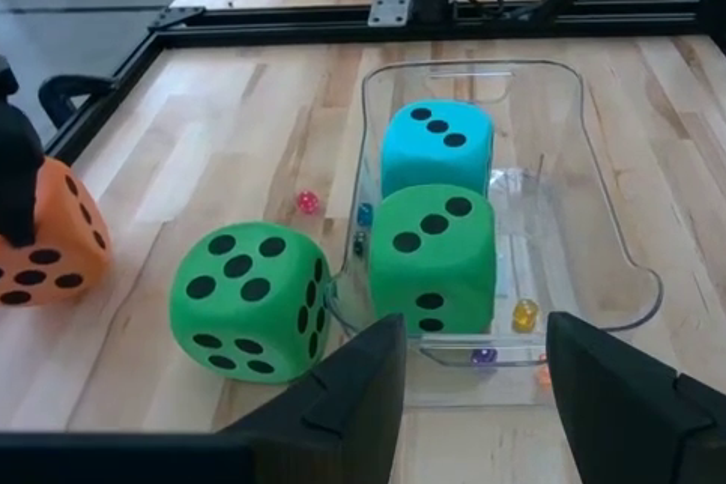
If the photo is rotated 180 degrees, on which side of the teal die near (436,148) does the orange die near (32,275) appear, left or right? right
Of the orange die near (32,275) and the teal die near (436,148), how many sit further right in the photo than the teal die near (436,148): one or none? none
